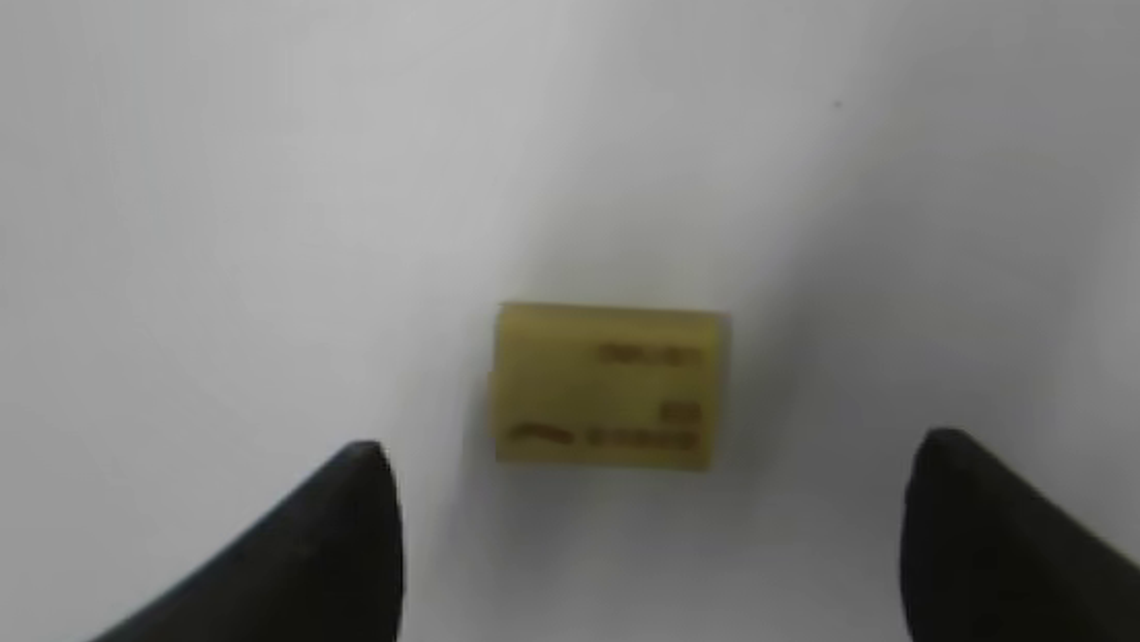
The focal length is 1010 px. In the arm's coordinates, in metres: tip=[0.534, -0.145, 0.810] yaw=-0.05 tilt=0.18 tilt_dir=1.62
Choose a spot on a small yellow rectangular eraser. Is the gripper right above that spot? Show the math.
Small yellow rectangular eraser: at (608, 384)
Spot straight below the gripper: (655, 441)
Error right in the picture ≈ -0.006 m
Error up in the picture ≈ 0.009 m
Picture right, in the arm's axes = (cos(yaw), sin(yaw)) = (cos(-0.05), sin(-0.05)) = (0.999, -0.050)
Picture up, in the arm's axes = (-sin(yaw), cos(yaw)) = (0.050, 0.999)
Move = error right × picture right + error up × picture up = -0.006 × (0.999, -0.050) + 0.009 × (0.050, 0.999) = (-0.006, 0.009) m
New position = tip + move = (0.534, -0.145) + (-0.006, 0.009) = (0.528, -0.136) m
Distance to move = √((-0.006)² + 0.009²) = 0.011 m
Lined up (within 0.02 m)? 0.011 < 0.02, so yes
